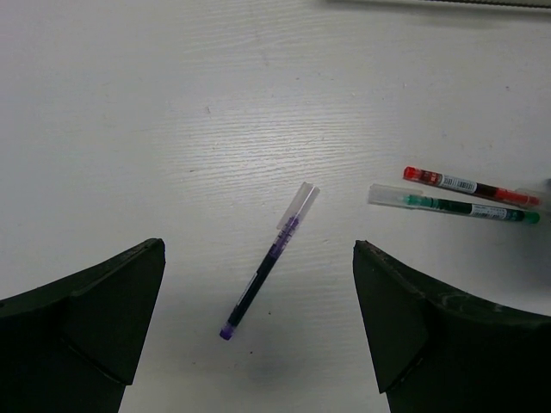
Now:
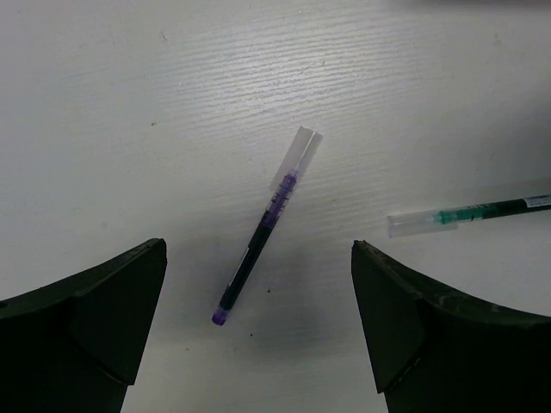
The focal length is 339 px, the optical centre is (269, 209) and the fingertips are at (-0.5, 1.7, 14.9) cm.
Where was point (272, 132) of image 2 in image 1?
[282, 185]
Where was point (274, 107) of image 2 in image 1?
[284, 166]
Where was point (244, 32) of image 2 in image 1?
[267, 112]
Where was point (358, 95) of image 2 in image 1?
[347, 163]
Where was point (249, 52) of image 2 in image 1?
[269, 126]
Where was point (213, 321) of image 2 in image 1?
[221, 336]
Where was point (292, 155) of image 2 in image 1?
[296, 202]
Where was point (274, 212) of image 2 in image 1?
[279, 245]
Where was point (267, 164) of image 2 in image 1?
[276, 209]
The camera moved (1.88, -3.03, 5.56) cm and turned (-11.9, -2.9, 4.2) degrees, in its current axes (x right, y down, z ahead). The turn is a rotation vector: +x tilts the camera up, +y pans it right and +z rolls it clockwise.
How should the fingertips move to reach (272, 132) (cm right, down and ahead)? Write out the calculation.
Match in image 1: (282, 185)
Lens distortion: small
Without the rotation = (282, 185) rotated by (11.9, 2.9, -4.2) degrees = (296, 110)
Parallax in x = 296 - 272 = 24 px
Pixels from centre = 296 - 269 = 27 px
Depth = (focal length × move right - pixels from centre × move ahead) / parallax = (339 × 1.88 - 27 × 5.56) / 24 = (637.32 - 150.12) / 24 = 487.2 / 24 = 20.3 cm
Right of the camera = (x - centre x) × depth / focal length = (272 - 269) × 20.3 / 339 = 0.2 cm
Down from the camera = (y - centre y) × depth / focal length = (132 - 209) × 20.3 / 339 = -4.6 cm
From the fingertips = (right, down, depth) - fingertips = (0.2, -4.6, 20.3) - (-0.5, 1.7, 14.9) = (0.7, -6.3, 5.4) cm
Between the fingers? no
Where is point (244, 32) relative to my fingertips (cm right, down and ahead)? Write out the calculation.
Match in image 1: (267, 112)
Lens distortion: small
Without the rotation = (267, 112) rotated by (11.9, 2.9, -4.2) degrees = (274, 30)
Parallax in x = 274 - 244 = 30 px
Pixels from centre = 274 - 269 = 5 px
Depth = (focal length × move right - pixels from centre × move ahead) / parallax = (339 × 1.88 - 5 × 5.56) / 30 = (637.32 - 27.8) / 30 = 609.52 / 30 = 20.3 cm
Right of the camera = (x - centre x) × depth / focal length = (244 - 269) × 20.3 / 339 = -1.5 cm
Down from the camera = (y - centre y) × depth / focal length = (32 - 209) × 20.3 / 339 = -10.6 cm
From the fingertips = (right, down, depth) - fingertips = (-1.5, -10.6, 20.3) - (-0.5, 1.7, 14.9) = (-1.0, -12.3, 5.4) cm
Between the fingers? no
